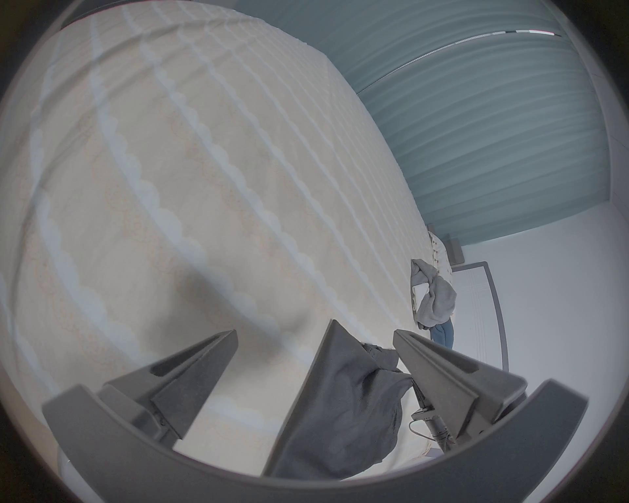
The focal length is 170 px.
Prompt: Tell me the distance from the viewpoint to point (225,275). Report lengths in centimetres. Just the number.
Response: 12.5

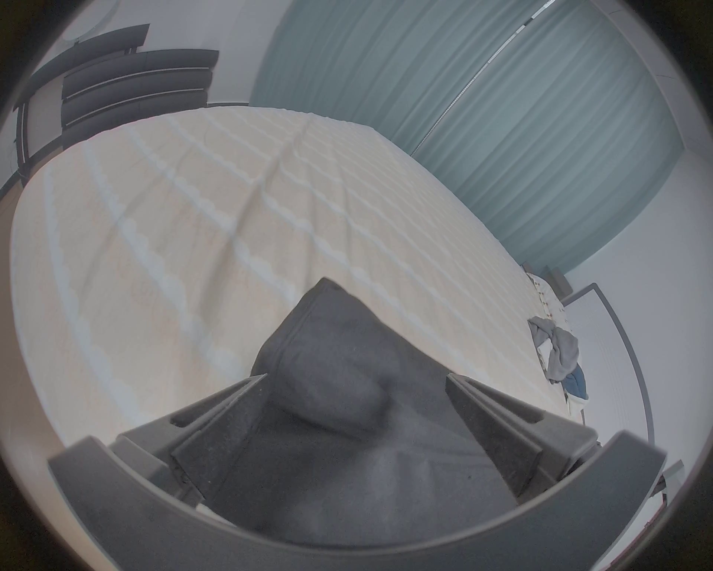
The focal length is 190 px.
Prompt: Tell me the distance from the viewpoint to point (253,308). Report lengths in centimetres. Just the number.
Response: 13.7

